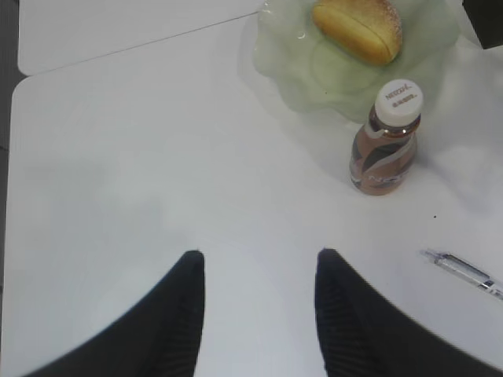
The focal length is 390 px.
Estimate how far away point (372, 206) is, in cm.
41.8
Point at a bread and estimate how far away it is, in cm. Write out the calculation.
Pixel: (358, 28)
Edges: (323, 32), (402, 32)
Size in the image = 402 - 323 = 79 px
Real size ≈ 9.1 cm
Distance = focal length · real size / size in the image = 390 · 9.1 / 79 = 44.9 cm
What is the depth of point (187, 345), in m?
0.10
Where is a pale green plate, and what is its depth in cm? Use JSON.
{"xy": [287, 75], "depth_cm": 46.9}
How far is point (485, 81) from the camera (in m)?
0.44
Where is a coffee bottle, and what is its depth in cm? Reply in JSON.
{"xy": [387, 144], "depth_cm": 31.3}
